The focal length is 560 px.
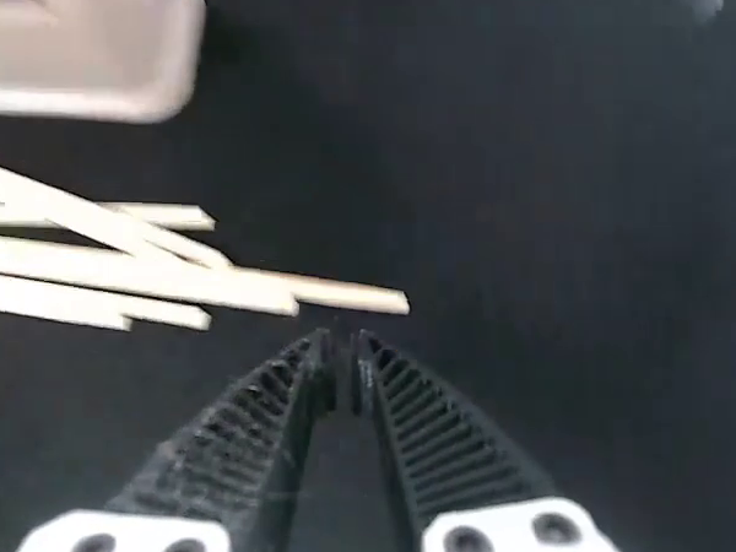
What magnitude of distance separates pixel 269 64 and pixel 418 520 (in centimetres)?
19.2

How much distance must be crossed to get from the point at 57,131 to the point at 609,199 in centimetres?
21.2

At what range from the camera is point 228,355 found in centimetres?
19.0

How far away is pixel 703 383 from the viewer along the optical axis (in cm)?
20.3

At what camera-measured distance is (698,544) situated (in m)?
0.187

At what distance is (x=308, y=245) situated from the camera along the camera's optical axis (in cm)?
20.4

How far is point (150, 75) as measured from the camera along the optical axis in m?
0.210

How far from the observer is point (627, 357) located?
0.203 meters

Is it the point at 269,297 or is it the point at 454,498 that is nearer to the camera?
the point at 454,498

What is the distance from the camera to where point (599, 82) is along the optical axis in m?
0.237

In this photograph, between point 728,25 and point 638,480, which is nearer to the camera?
point 638,480

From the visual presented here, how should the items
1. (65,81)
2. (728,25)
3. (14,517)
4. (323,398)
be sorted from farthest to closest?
(728,25) > (65,81) > (14,517) > (323,398)

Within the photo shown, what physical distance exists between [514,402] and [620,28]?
0.570 feet

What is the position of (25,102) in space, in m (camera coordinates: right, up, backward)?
(-0.128, 0.065, -0.208)

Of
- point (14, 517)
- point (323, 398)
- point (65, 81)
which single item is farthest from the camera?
point (65, 81)

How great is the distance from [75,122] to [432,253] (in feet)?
0.466

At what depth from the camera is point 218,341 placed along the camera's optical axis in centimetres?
19.1

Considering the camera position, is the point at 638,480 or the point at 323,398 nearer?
the point at 323,398

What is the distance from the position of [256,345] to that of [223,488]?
10.5cm

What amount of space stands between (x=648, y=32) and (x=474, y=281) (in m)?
0.146

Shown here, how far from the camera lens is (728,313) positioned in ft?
0.692

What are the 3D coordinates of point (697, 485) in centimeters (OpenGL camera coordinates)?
(11.4, -7.2, -19.2)

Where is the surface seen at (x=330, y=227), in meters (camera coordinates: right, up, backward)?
(-0.014, 0.018, -0.207)
